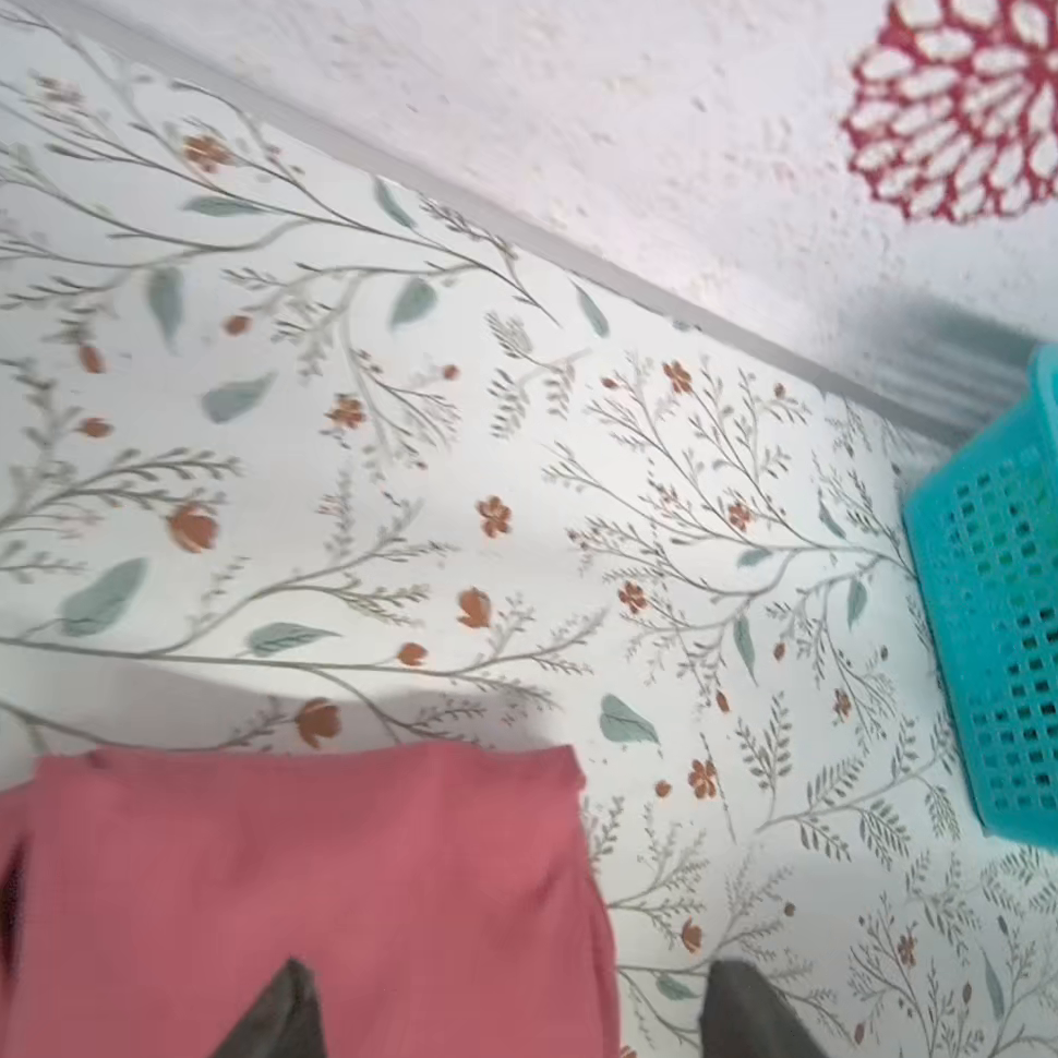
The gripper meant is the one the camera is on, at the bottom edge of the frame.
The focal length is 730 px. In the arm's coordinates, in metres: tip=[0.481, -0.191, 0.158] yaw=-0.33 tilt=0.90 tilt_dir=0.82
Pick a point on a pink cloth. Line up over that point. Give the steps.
Pink cloth: at (399, 867)
Where the gripper would land: (300, 931)
Offset right in the image ≈ 0.028 m
Offset up in the image ≈ 0.016 m
Image right, in the arm's axes = (cos(yaw), sin(yaw)) = (cos(-0.33), sin(-0.33)) = (0.946, -0.324)
Image up, in the arm's axes = (-sin(yaw), cos(yaw)) = (0.324, 0.946)
Move = offset right × image right + offset up × image up = 0.028 × (0.946, -0.324) + 0.016 × (0.324, 0.946) = (0.032, 0.006) m
New position = tip + move = (0.481, -0.191) + (0.032, 0.006) = (0.513, -0.185) m
Length of the move = √(0.032² + 0.006²) = 0.033 m
Lined up before the move (within 0.02 m)? 0.033 ≥ 0.02, so no
